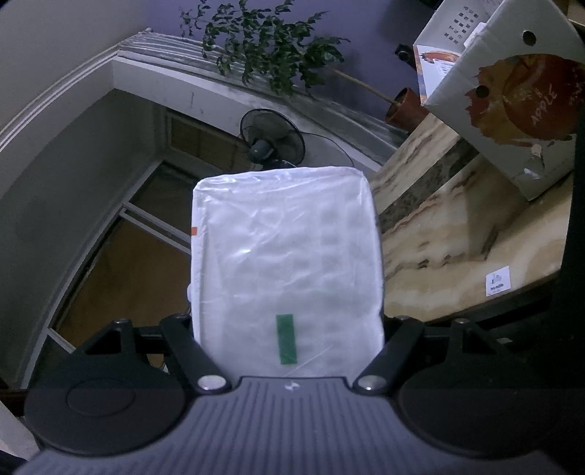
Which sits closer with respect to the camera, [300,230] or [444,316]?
[300,230]

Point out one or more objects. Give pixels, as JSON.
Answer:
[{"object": "cardboard box", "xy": [512, 95]}]

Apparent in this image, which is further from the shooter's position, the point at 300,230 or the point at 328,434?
the point at 300,230

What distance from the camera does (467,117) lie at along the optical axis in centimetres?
22.2

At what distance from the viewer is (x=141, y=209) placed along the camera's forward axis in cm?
271.6

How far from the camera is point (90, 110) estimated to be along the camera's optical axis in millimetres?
1796

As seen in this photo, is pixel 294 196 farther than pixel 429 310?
No

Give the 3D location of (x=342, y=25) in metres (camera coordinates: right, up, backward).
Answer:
(0.299, 1.299, -1.258)

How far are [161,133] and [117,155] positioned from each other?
23.70 inches

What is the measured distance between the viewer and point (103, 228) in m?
2.462

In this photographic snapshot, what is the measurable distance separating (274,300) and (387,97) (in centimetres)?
150.5

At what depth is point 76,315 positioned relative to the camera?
2089mm

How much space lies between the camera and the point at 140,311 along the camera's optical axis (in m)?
2.334

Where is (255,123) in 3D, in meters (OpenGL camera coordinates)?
(-0.221, 0.684, -1.507)

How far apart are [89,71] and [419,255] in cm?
251.9

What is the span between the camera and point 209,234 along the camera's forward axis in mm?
95

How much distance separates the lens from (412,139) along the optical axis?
820mm

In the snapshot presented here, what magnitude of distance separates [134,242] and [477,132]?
303.2 cm
